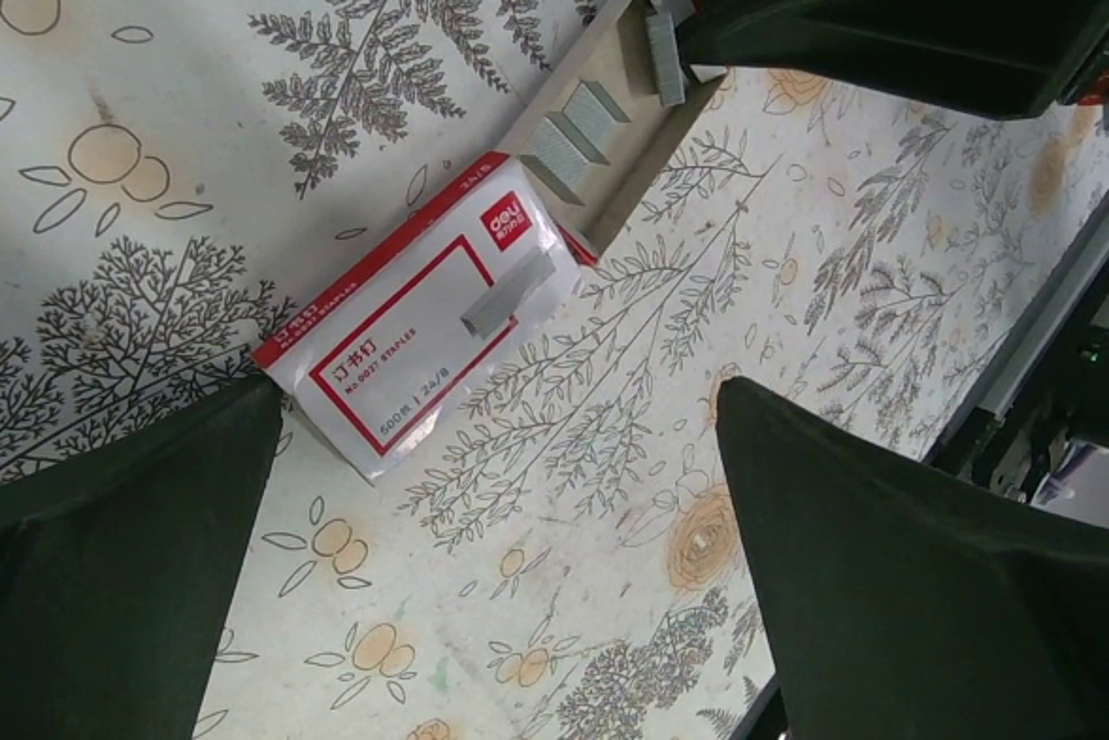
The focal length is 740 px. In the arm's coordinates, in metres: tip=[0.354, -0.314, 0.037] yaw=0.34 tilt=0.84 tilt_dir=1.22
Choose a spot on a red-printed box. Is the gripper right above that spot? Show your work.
Red-printed box: pixel (412, 329)
Spot straight below the gripper: (448, 365)
Gap right in the image ≈ -0.009 m
Gap up in the image ≈ 0.010 m
Image right, in the arm's axes = (cos(yaw), sin(yaw)) = (cos(0.34), sin(0.34)) = (0.943, 0.333)
Image up, in the arm's axes = (-sin(yaw), cos(yaw)) = (-0.333, 0.943)
Move = gap right × image right + gap up × image up = -0.009 × (0.943, 0.333) + 0.010 × (-0.333, 0.943) = (-0.012, 0.006) m
Target = tip + move = (0.354, -0.314) + (-0.012, 0.006) = (0.342, -0.308) m
Length of the move = √((-0.012)² + 0.006²) = 0.013 m
Lined up (within 0.02 m)? 0.013 < 0.02, so yes
